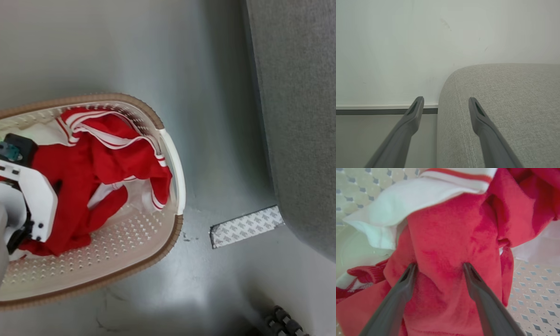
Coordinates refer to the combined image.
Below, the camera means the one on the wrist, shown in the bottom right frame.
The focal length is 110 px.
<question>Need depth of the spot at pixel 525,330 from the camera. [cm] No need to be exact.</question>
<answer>13</answer>
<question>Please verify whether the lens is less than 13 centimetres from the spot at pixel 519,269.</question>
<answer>No</answer>
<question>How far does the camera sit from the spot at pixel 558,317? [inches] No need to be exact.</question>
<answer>5</answer>
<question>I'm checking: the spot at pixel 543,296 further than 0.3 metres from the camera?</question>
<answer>No</answer>
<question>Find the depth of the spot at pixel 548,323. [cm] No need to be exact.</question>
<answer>12</answer>
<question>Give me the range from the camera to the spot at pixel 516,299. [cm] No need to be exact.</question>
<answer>16</answer>
